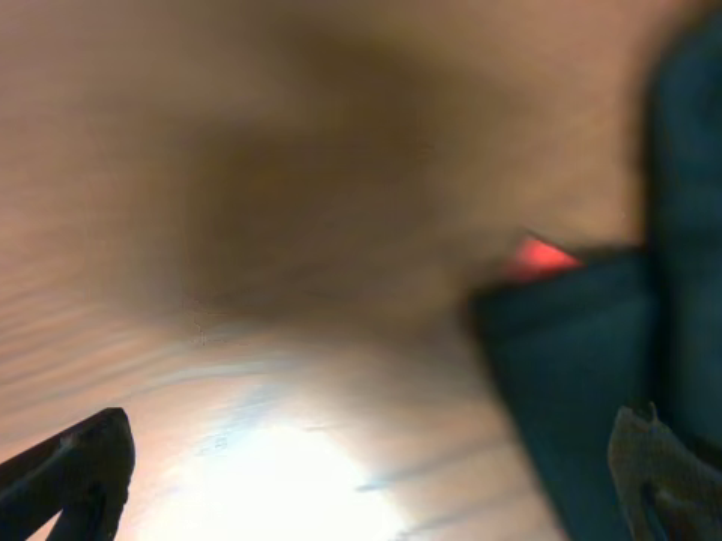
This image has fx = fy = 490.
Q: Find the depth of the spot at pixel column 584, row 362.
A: 18.4 cm
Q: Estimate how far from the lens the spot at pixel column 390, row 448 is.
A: 17.5 cm
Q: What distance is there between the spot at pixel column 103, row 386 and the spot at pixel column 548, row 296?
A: 16.2 cm
